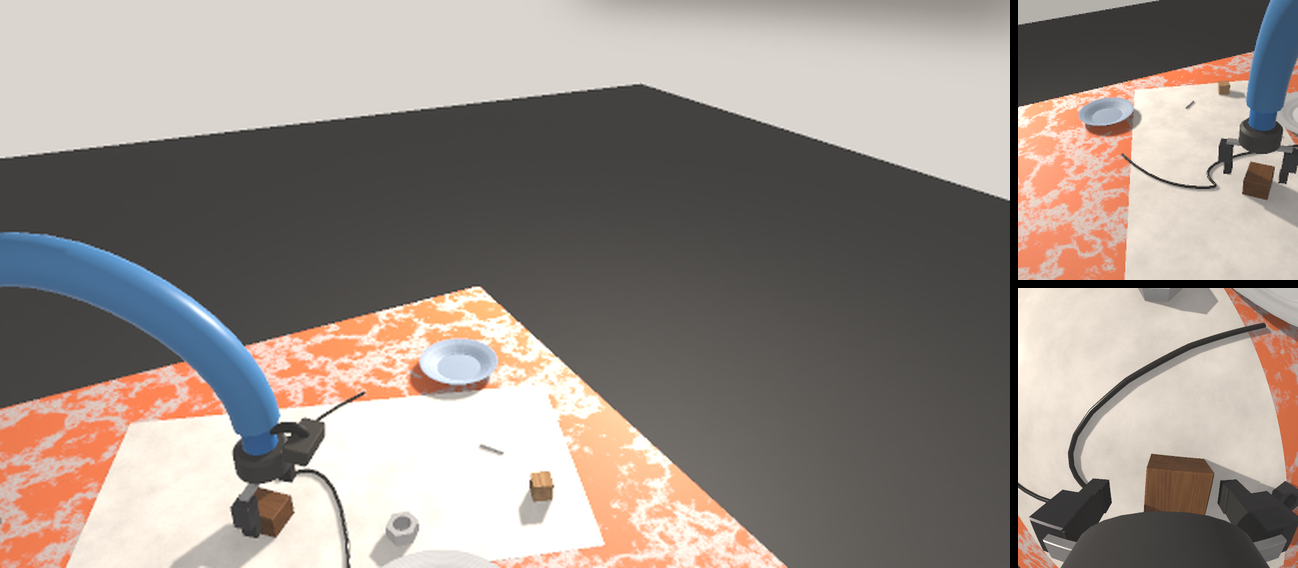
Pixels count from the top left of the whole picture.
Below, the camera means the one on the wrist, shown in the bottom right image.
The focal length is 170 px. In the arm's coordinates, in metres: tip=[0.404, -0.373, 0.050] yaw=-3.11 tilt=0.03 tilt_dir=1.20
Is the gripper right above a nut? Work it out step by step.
Nut: pixel (1284, 492)
Where the gripper would land: (1164, 480)
Offset right in the picture ≈ 0.122 m
Offset up in the picture ≈ -0.016 m
Picture right, in the arm's axes = (cos(yaw), sin(yaw)) = (cos(-3.11), sin(-3.11)) = (-1.000, -0.032)
Picture up, in the arm's axes = (-sin(yaw), cos(yaw)) = (0.032, -1.000)
Move = offset right × picture right + offset up × picture up = 0.122 × (-1.000, -0.032) + (-0.016) × (0.032, -1.000) = (-0.123, 0.012) m
New position = tip + move = (0.404, -0.373) + (-0.123, 0.012) = (0.281, -0.361) m
Length of the move = √((-0.123)² + 0.012²) = 0.124 m
Lined up (within 0.02 m)? 0.124 ≥ 0.02, so no
